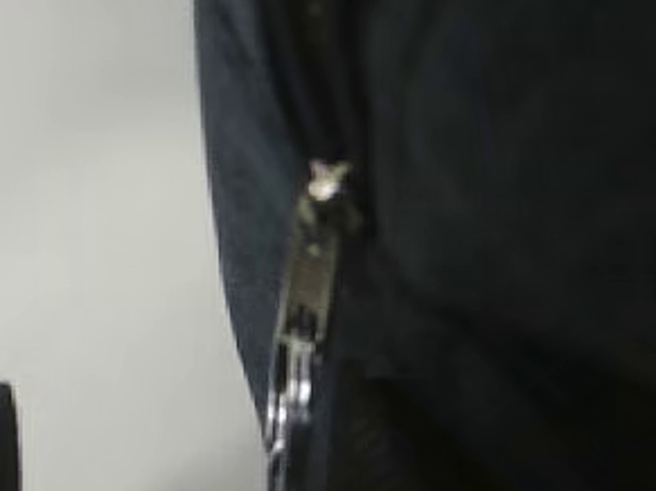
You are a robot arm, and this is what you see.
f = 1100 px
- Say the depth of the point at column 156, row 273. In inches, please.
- The depth of the point at column 156, row 273 is 7.8 inches.
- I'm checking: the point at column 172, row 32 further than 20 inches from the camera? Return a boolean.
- False
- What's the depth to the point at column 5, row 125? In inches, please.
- The camera is separated from the point at column 5, row 125 by 8.6 inches.
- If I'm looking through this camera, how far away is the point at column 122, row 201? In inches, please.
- The camera is separated from the point at column 122, row 201 by 8.2 inches.
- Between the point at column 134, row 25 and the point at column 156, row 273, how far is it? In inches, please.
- The straight-line distance between the point at column 156, row 273 and the point at column 134, row 25 is 2.6 inches.
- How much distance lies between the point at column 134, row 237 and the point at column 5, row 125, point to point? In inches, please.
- Between the point at column 134, row 237 and the point at column 5, row 125, the distance is 1.6 inches.
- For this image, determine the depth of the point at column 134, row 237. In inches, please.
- In this image, the depth of the point at column 134, row 237 is roughly 8.0 inches.
